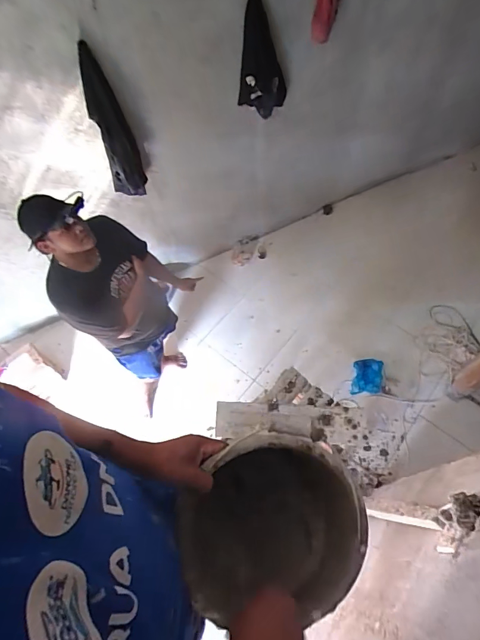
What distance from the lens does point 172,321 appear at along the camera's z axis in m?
2.044

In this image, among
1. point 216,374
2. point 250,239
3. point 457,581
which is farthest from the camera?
point 250,239

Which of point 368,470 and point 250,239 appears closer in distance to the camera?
point 368,470

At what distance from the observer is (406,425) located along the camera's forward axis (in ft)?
7.373

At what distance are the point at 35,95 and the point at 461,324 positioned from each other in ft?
8.153

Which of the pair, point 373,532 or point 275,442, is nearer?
point 275,442

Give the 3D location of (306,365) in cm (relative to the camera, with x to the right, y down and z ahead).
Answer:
(42.2, 28.8, 249.5)

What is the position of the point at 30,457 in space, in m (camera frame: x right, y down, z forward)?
(-0.137, 0.090, 0.256)

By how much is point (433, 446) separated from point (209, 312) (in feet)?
5.014

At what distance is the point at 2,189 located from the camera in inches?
65.31

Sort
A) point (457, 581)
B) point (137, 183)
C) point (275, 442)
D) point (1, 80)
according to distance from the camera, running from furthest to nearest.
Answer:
point (137, 183)
point (1, 80)
point (457, 581)
point (275, 442)

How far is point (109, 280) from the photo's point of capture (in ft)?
4.935

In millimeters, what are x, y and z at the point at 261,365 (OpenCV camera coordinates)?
(133, 289, 2470)

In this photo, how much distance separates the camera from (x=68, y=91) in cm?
148.5

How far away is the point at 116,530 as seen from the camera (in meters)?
0.328

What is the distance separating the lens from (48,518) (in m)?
0.257

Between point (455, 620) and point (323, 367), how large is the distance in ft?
5.786

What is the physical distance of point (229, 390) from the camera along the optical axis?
2374mm

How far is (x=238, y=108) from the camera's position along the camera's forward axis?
1.987 metres

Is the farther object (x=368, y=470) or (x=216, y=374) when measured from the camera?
(x=216, y=374)

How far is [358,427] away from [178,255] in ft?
5.327

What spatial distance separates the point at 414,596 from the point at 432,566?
0.080 metres

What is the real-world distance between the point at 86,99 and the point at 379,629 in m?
1.988
